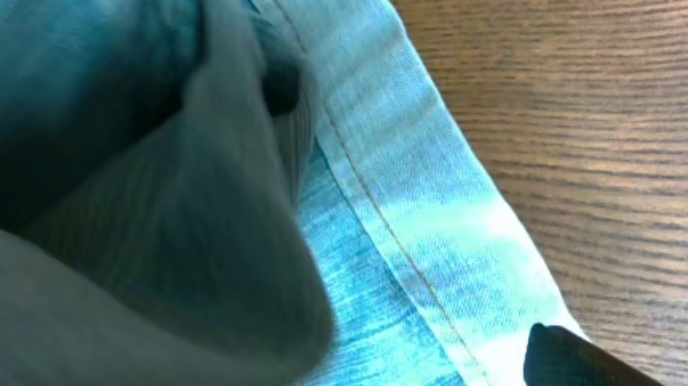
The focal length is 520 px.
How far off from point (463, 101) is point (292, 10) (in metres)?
0.06

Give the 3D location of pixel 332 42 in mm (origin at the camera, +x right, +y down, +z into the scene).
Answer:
(-3, -45, 152)

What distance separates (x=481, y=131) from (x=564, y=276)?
4.4 centimetres

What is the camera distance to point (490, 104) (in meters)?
0.14

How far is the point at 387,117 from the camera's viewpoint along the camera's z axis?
15.0cm

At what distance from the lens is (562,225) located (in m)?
0.14

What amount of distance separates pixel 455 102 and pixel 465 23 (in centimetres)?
2.2

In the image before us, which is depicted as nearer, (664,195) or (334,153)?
(664,195)

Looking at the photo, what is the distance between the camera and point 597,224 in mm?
137

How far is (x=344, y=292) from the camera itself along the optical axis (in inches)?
6.12

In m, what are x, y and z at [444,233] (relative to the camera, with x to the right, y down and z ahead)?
(0.028, 0.011, 0.148)

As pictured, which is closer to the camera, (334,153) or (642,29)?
(642,29)

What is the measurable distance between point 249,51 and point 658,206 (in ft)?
0.38

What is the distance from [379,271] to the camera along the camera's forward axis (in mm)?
154

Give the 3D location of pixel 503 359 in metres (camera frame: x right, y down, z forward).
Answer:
(0.043, 0.045, 0.147)

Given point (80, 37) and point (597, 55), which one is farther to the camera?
point (80, 37)

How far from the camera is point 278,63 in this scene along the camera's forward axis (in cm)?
15.4

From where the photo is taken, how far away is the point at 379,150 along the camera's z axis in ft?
0.49

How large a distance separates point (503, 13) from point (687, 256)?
0.08 m

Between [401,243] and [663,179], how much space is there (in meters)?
0.07

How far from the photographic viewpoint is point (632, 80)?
0.426ft
